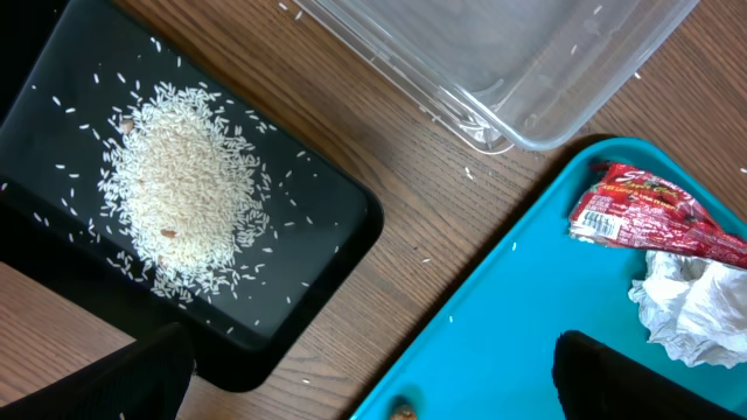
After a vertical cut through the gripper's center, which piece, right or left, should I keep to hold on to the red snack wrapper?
right
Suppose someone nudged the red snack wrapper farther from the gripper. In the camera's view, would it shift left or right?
right
